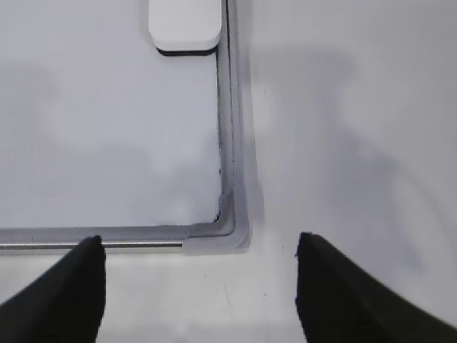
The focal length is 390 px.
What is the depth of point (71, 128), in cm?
32.0
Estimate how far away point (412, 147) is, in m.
0.312
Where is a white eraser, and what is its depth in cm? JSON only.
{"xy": [183, 25], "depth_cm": 32.2}
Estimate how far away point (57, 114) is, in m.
0.326
